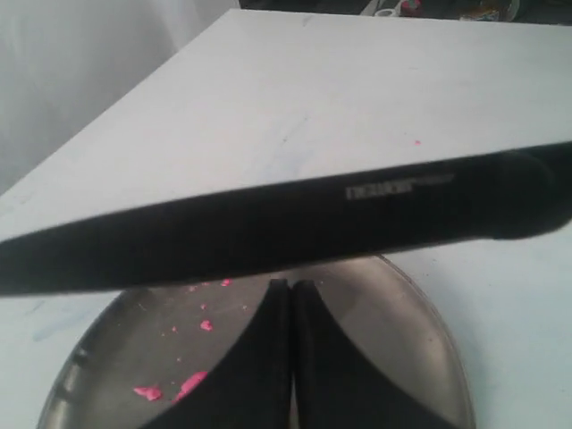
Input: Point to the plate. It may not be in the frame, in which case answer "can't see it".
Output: column 402, row 322
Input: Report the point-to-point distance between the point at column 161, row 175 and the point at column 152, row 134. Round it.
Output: 8 cm
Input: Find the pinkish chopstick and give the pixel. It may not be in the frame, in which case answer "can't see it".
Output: can't see it
